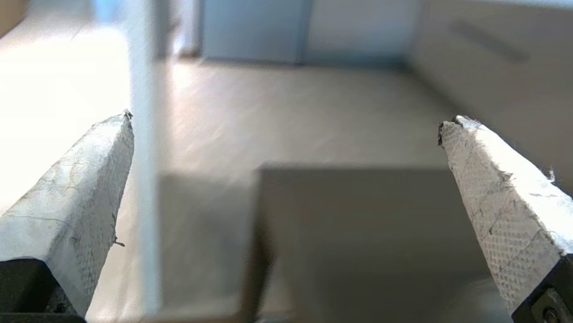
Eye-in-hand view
Let me know the depth of the spot at column 388, row 289.
A. 23.0 centimetres
B. 45.6 centimetres

B.

Please report the distance between the lens and the spot at column 398, row 69.
A. 139.6 centimetres
B. 196.6 centimetres
C. 276.8 centimetres
D. 99.2 centimetres

C.

How far does the spot at column 273, row 192 lie from the point of view of this shot?
A. 40.0 centimetres
B. 81.2 centimetres
C. 115.7 centimetres
D. 57.0 centimetres

D.

Tell me how far into the scene the spot at column 204, row 279 sits, measured from the camera.
A. 23.5 centimetres
B. 111.0 centimetres
C. 66.2 centimetres
D. 39.5 centimetres

B.

